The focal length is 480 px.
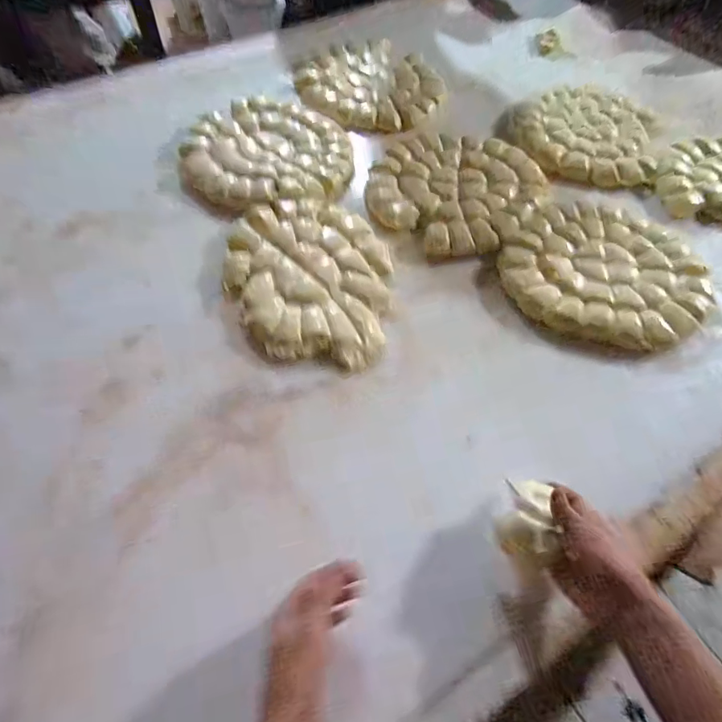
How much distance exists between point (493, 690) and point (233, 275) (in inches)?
22.18

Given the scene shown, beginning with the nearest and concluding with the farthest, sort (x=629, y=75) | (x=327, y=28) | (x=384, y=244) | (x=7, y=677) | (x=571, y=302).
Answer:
(x=7, y=677) → (x=571, y=302) → (x=384, y=244) → (x=327, y=28) → (x=629, y=75)

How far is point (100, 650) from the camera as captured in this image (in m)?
0.458

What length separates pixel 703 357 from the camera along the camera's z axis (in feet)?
2.027

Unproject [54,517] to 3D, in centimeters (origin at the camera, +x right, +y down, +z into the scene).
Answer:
(-32.2, 16.4, 50.5)

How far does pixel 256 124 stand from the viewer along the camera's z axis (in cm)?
84.2

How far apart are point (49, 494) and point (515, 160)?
0.839 metres

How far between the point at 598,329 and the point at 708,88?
2.895 feet

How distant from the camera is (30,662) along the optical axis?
438mm

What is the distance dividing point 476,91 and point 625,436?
28.87 inches

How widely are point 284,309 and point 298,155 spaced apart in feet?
1.136

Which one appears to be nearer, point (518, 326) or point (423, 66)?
point (518, 326)

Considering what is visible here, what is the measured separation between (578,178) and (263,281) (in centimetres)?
56.3

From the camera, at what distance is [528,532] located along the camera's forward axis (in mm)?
452

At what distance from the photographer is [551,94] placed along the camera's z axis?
0.930m

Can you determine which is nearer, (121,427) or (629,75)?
(121,427)

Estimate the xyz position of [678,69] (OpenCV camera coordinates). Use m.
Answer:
(0.725, -0.664, 1.097)

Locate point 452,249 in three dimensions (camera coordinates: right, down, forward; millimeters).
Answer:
(134, -163, 705)

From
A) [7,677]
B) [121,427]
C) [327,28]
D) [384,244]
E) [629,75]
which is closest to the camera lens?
[7,677]

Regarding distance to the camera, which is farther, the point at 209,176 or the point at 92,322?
the point at 209,176

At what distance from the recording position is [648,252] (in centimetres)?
71.1

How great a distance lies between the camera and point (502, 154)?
84.2 centimetres

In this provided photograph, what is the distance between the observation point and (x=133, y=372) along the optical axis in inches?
23.34
